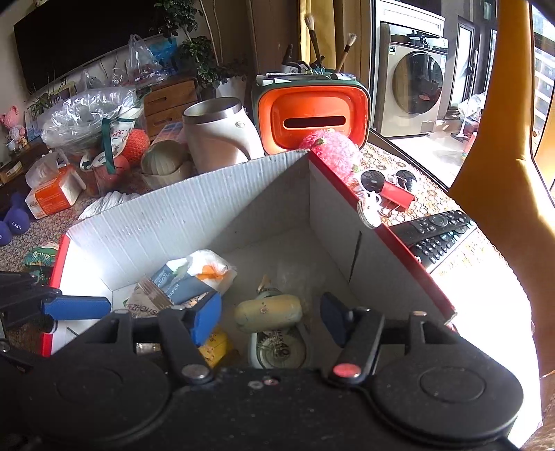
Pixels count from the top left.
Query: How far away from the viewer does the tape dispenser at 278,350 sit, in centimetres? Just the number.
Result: 17.8
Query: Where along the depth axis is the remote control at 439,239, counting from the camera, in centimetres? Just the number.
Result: 27.0
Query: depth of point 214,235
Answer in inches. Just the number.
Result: 11.1
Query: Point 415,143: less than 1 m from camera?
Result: no
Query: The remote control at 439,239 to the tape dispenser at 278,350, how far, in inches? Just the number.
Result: 9.2
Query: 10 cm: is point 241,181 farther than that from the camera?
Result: yes
